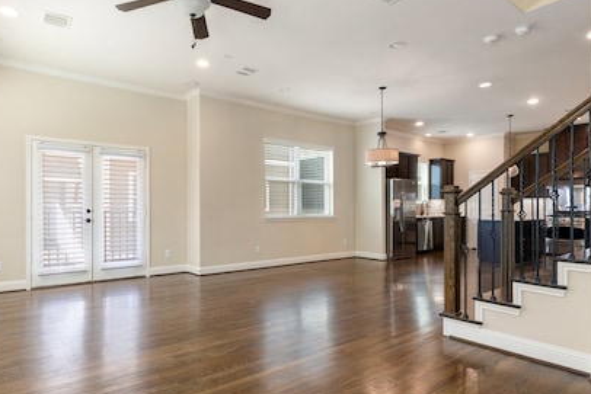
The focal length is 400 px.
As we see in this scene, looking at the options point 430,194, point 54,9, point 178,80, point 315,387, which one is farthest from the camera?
point 430,194

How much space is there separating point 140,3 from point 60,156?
328cm

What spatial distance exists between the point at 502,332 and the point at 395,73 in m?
3.78

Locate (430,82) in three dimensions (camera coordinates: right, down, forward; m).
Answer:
(1.98, -1.69, 6.00)

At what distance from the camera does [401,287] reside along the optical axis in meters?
5.47

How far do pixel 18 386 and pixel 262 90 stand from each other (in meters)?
5.15

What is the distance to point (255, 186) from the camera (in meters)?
7.14

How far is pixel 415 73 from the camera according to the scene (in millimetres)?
5627

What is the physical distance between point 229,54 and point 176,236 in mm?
3114

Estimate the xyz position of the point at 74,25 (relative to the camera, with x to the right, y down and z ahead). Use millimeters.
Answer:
(-2293, -1774, 4091)

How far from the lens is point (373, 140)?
8.58m

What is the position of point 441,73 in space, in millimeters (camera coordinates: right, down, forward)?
(2011, -1700, 5612)

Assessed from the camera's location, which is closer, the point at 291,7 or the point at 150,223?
the point at 291,7

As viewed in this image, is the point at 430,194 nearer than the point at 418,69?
No

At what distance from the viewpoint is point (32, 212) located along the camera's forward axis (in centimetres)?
515

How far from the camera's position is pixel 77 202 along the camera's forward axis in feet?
18.2

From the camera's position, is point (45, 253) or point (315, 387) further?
point (45, 253)

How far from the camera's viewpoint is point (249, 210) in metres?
7.03

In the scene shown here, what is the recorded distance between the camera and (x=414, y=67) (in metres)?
5.39

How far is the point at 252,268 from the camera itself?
6.99 m

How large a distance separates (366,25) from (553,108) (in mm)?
5271

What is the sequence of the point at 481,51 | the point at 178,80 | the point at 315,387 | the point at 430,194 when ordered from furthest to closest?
the point at 430,194 → the point at 178,80 → the point at 481,51 → the point at 315,387

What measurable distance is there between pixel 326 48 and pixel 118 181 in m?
3.59
